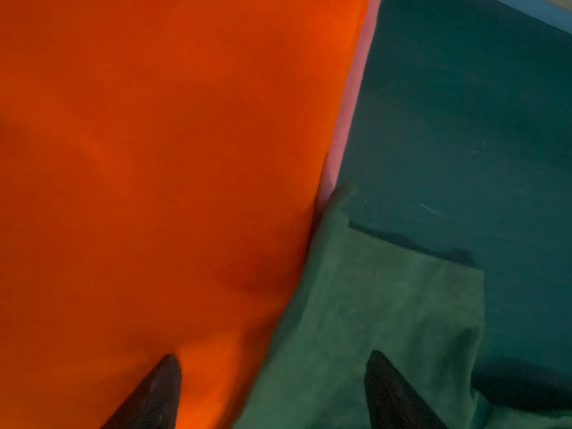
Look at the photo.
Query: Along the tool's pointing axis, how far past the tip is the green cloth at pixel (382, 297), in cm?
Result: 7.1
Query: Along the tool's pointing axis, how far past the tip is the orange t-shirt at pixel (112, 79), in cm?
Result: 3.9
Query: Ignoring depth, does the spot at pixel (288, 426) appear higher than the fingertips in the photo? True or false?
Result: false
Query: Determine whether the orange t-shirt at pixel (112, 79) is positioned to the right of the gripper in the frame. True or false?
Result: false
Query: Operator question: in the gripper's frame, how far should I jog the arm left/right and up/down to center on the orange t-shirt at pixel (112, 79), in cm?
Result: left by 5.2 / up by 7.9
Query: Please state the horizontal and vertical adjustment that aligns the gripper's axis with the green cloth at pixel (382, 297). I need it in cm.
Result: right by 7.3 / down by 4.7
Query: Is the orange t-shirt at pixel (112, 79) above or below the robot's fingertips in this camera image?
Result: above
